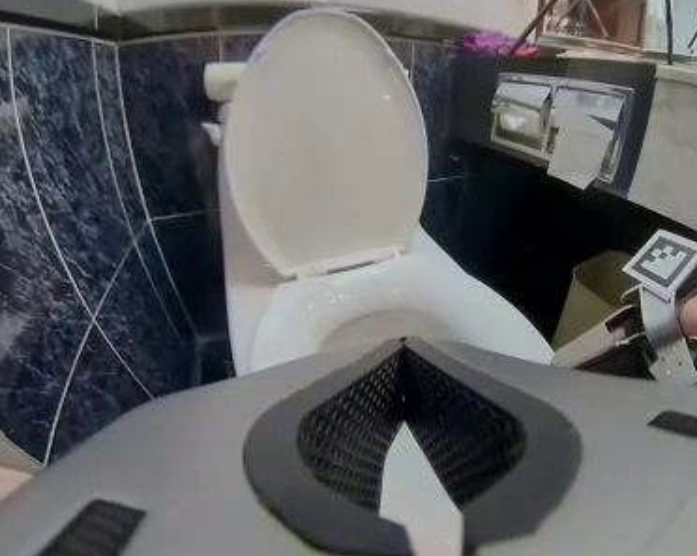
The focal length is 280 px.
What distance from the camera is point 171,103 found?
0.497 m

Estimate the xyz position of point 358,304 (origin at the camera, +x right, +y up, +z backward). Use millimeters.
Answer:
(16, -42, -469)

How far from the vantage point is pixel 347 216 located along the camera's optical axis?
494 millimetres

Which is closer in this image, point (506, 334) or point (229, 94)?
point (506, 334)

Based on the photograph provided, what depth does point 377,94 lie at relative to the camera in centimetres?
41.5

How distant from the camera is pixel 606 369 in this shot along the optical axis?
224 mm

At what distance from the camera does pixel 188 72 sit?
1.522 feet

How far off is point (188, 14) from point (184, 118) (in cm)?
22.4

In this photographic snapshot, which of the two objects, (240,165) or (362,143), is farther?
(362,143)

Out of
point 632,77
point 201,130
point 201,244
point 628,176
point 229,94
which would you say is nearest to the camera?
point 632,77

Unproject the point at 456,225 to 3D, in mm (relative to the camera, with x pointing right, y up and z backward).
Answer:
(377, 175, -939)

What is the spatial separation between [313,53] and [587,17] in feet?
3.235

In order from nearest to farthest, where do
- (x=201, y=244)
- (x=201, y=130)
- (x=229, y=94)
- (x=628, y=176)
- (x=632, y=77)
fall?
(x=632, y=77)
(x=628, y=176)
(x=229, y=94)
(x=201, y=130)
(x=201, y=244)

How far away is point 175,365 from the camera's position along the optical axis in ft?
2.245

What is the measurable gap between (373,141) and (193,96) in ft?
1.354

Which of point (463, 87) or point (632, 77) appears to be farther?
point (463, 87)

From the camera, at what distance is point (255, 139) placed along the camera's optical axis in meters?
0.399

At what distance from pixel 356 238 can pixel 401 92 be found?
0.917ft

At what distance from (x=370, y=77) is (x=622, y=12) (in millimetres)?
951

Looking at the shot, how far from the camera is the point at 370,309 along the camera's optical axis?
47.4 cm

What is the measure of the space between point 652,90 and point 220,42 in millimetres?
796

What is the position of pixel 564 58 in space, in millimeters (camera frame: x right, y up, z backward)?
(377, 366, -305)

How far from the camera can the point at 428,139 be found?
708 millimetres
